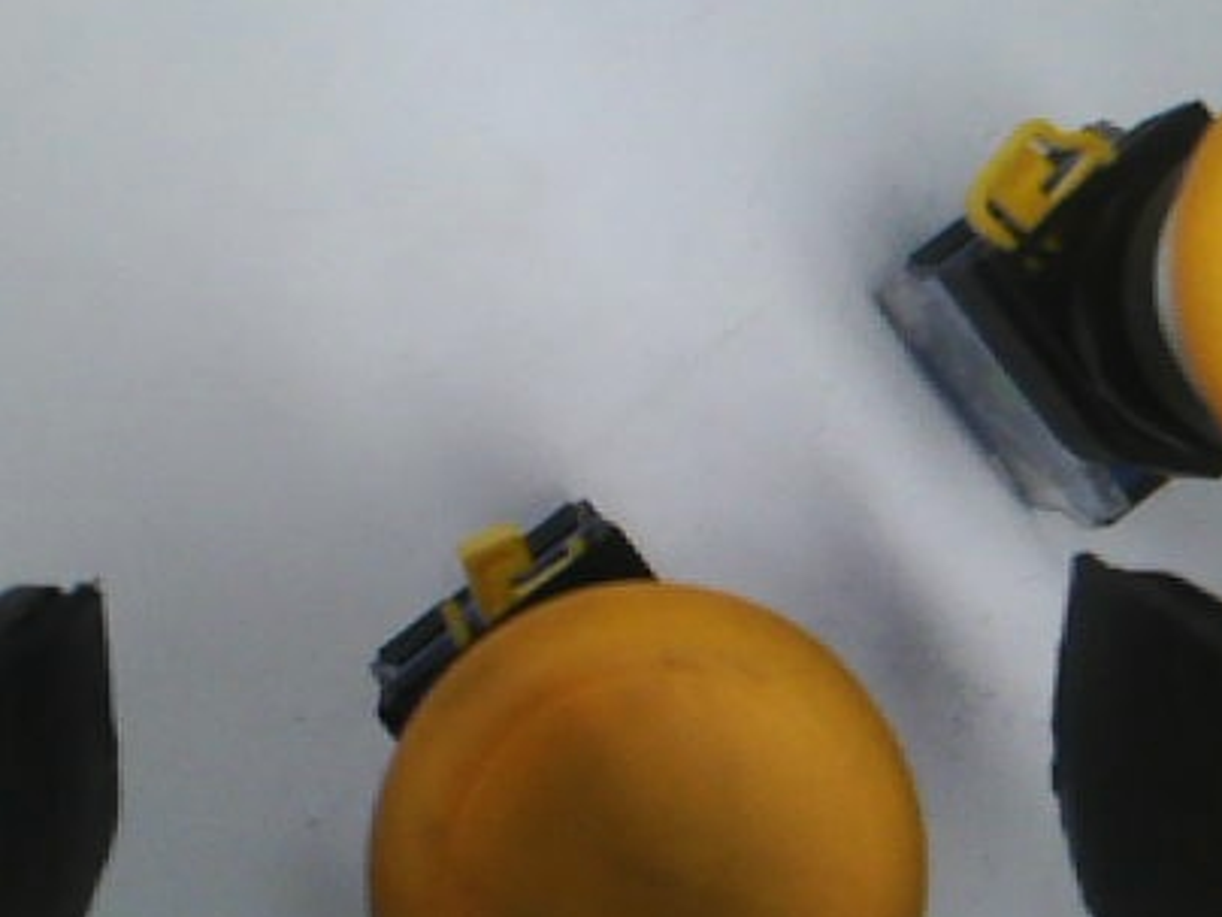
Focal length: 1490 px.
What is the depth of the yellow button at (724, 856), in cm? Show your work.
Actual size ~ 3.8 cm
Edges: (373, 856), (924, 856)
Size in the image = 924 - 373 = 551 px
Distance from the camera = focal length * actual size / size in the image = 1490 * 3.8 / 551 = 10.3 cm
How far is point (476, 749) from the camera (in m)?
0.101
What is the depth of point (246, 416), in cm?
17.4
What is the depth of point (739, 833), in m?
0.101
